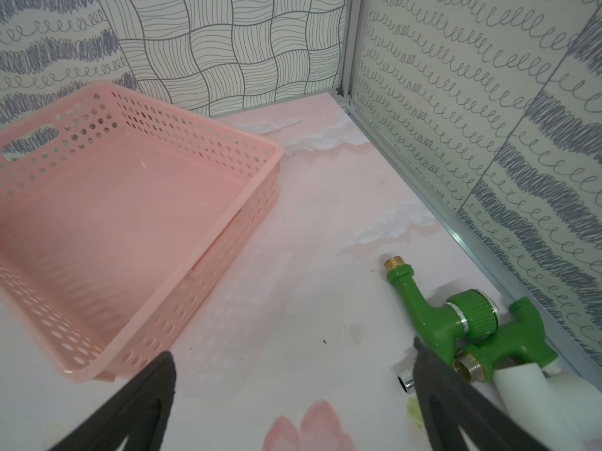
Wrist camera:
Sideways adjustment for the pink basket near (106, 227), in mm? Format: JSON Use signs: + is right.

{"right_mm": -245}

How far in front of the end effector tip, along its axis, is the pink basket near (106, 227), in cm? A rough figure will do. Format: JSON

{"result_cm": 23}

